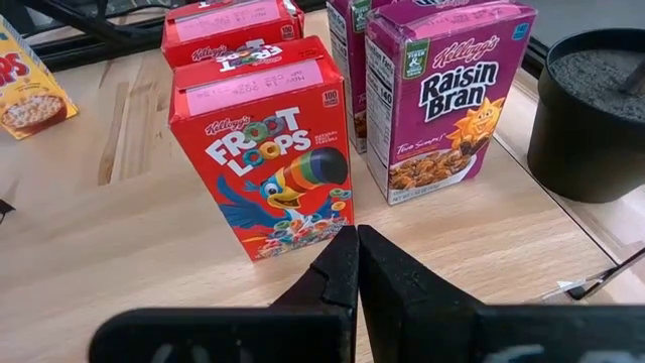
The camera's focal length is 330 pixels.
Question: How far back from the lens is pixel (215,71) in cm?
Answer: 14.1 cm

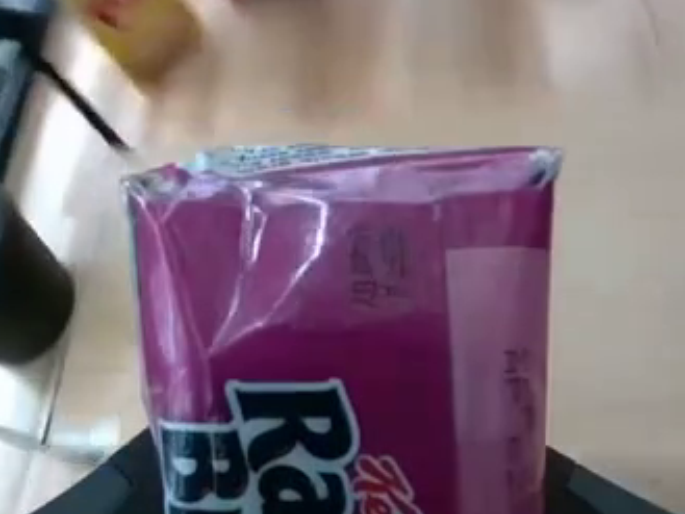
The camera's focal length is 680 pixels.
Question: How far back from the lens is pixel (11,492) in cm?
Answer: 39.4 cm

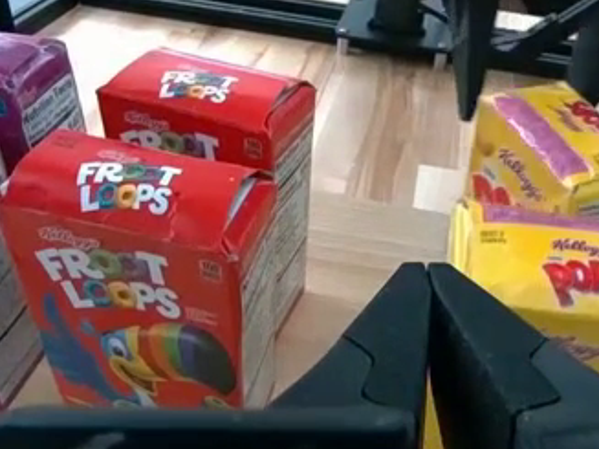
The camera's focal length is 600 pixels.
Question: How far back from the lens is pixel (108,88) in cm?
Answer: 23.8 cm

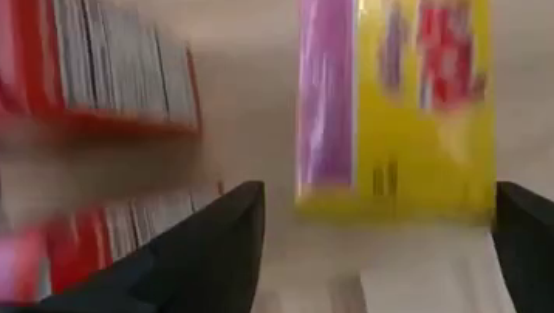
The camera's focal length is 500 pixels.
Question: How far back from the lens is pixel (421,211) in cm?
Answer: 10.0 cm

